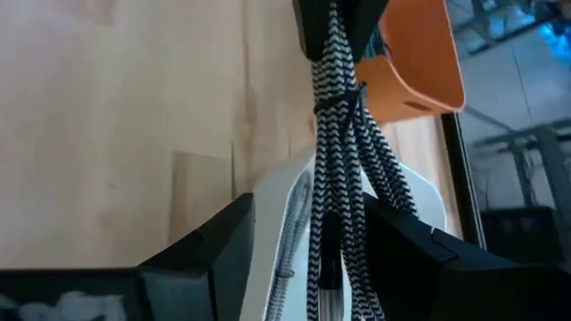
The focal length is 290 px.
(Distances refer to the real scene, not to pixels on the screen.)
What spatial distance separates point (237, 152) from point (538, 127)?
323.2 centimetres

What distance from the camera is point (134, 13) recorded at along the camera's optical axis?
199 millimetres

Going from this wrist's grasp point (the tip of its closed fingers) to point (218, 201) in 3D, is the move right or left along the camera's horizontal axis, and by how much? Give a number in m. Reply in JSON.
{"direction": "left", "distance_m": 0.058}

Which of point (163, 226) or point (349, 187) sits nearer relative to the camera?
point (349, 187)

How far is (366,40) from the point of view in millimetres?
81

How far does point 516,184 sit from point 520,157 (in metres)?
0.25

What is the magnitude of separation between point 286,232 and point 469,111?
10.885 ft

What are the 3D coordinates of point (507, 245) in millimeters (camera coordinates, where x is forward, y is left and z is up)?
(2185, -1684, -657)

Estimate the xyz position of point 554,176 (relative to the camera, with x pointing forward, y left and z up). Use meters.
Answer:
(2.348, -2.194, -0.139)

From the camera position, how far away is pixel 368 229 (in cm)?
8.9

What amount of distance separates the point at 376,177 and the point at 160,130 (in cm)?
15.4

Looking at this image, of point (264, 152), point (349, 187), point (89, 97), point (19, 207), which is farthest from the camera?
point (264, 152)

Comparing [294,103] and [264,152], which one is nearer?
[264,152]

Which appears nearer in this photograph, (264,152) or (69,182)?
(69,182)

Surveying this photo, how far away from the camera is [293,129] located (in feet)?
0.86

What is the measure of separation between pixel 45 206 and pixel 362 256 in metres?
0.16

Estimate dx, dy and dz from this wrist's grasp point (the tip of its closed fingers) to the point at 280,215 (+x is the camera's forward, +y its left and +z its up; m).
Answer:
(0.057, 0.013, -0.013)

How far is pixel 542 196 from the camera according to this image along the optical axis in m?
2.41

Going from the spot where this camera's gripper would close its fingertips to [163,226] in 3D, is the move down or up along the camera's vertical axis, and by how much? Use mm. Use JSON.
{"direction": "down", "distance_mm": 24}

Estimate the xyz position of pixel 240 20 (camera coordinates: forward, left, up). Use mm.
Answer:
(255, 39, 122)

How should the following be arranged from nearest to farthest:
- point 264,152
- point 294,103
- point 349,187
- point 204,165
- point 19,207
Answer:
point 349,187 → point 19,207 → point 204,165 → point 264,152 → point 294,103

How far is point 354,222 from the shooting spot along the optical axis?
82 millimetres

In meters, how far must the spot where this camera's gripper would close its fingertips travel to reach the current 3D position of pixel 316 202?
0.03

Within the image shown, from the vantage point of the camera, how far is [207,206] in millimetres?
199

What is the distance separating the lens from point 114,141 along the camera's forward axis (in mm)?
174

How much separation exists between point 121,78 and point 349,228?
0.17 metres

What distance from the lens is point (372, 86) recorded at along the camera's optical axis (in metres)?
0.26
